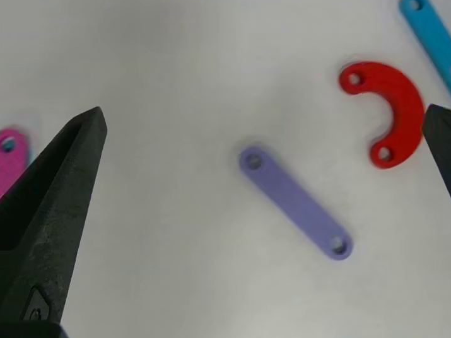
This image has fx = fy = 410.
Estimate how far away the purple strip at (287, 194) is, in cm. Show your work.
True span: about 8.8 cm
Edge pixels: (244, 151), (348, 255)
Span in pixels = sqrt((348 - 244)^2 + (255 - 151)^2) = 147 px
Depth = focal length * true span / span in pixels = 410 * 8.8 / 147 = 24.5 cm
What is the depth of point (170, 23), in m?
0.263
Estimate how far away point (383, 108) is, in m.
0.265
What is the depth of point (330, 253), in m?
0.241
